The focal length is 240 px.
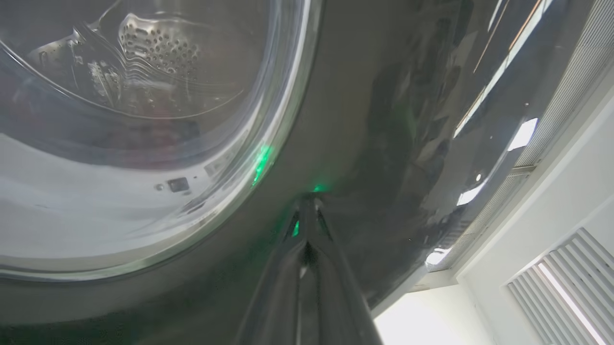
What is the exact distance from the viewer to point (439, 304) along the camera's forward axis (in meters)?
2.795
